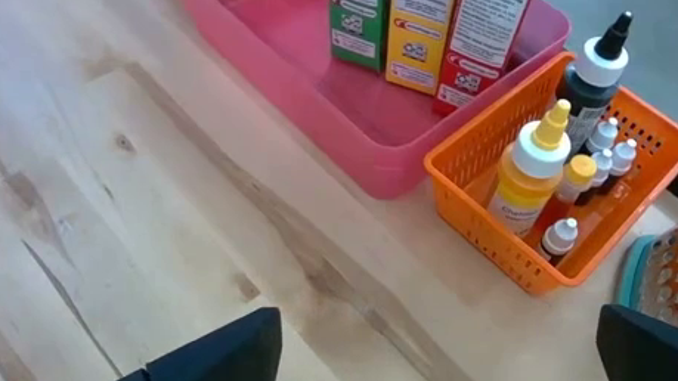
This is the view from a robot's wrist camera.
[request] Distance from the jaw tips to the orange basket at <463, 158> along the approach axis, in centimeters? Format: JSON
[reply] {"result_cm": 21.5}
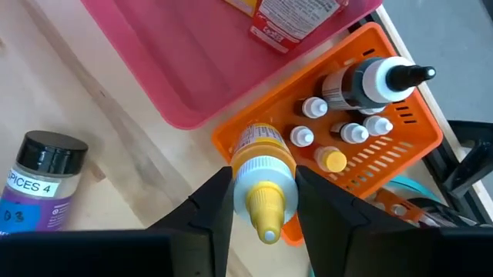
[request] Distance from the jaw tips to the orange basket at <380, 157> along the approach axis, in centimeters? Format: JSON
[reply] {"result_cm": 10.5}
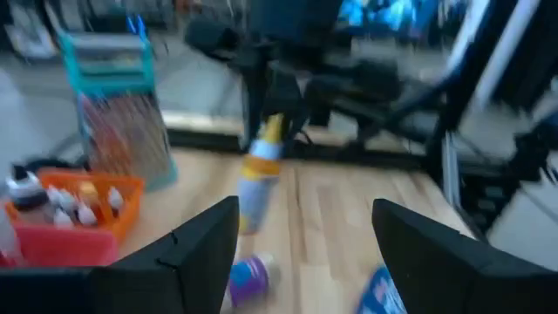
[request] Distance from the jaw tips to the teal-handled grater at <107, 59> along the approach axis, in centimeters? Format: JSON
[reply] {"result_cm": 34.5}
